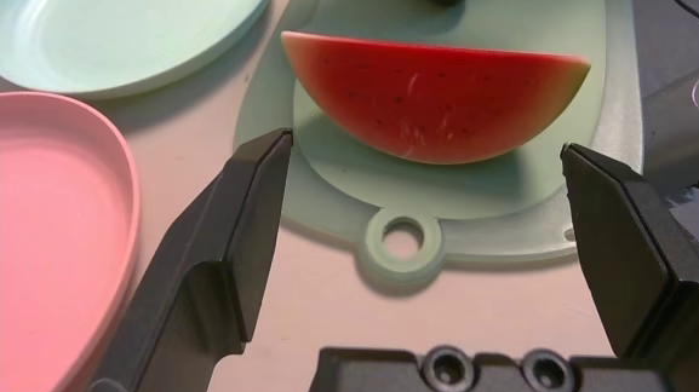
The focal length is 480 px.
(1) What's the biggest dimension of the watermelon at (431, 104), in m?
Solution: 0.104 m
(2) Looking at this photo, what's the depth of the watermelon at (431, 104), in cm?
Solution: 19.4 cm
